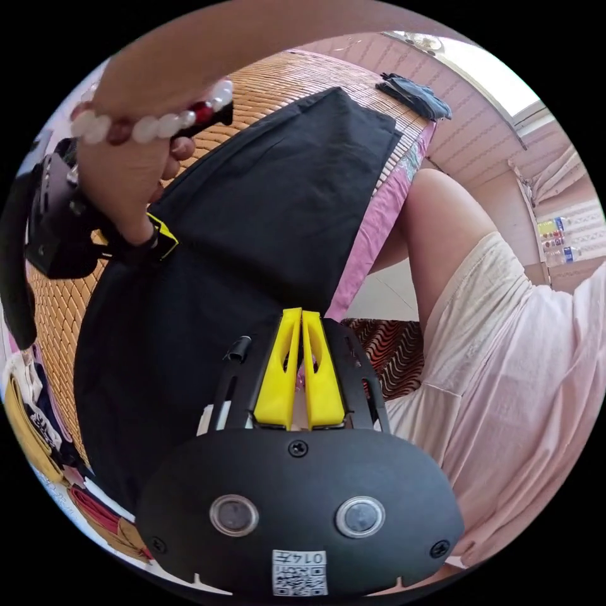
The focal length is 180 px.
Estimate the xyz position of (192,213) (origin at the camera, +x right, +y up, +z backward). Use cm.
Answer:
(-13.3, 11.2, -16.7)

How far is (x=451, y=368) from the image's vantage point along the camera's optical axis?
0.161 meters

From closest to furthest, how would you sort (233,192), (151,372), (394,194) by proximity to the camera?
(151,372) < (233,192) < (394,194)

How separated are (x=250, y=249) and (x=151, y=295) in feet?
0.413

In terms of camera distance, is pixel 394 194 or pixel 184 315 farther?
pixel 394 194

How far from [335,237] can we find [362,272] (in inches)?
2.95

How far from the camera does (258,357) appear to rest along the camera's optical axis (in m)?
0.082

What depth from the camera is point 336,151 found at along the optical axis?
0.212 metres

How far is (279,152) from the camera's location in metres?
0.194

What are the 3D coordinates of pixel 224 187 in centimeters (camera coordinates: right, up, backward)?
(-10.0, 14.9, -17.5)

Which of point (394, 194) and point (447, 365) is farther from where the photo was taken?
point (394, 194)

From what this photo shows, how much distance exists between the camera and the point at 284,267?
0.604 ft

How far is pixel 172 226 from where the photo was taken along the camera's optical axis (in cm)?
16.1

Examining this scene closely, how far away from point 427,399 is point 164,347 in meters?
0.307

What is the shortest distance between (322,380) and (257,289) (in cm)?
12.9

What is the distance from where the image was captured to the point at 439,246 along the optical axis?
23.0 centimetres

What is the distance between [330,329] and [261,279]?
0.106m

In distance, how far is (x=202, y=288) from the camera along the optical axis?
0.547ft

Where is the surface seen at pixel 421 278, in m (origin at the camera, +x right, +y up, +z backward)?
(0.202, 0.052, -0.266)

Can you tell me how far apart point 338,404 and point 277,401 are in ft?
0.081

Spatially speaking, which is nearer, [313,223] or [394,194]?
[313,223]

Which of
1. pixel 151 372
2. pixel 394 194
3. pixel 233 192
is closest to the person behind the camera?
pixel 151 372

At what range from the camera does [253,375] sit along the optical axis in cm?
7.3
